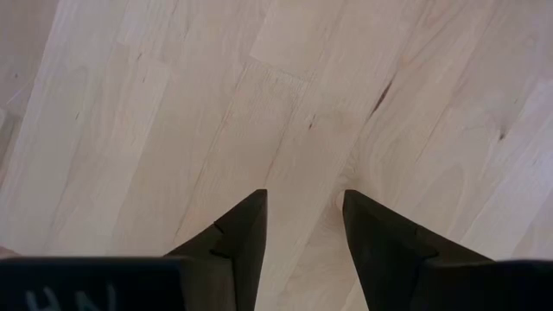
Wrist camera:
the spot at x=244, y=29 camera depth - 20 cm
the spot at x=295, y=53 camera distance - 20 cm
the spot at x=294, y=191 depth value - 21 cm
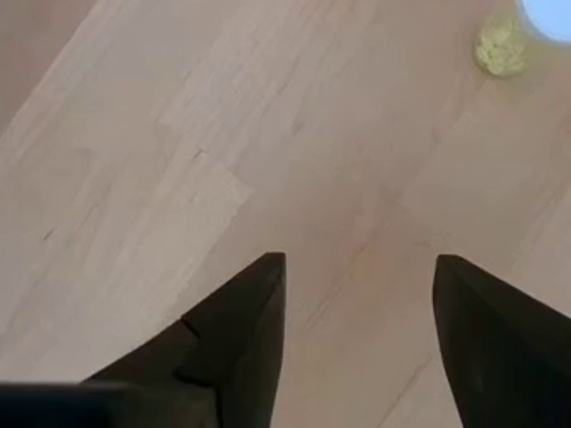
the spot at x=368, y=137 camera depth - 21 cm
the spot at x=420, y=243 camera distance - 21 cm
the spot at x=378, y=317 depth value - 21 cm
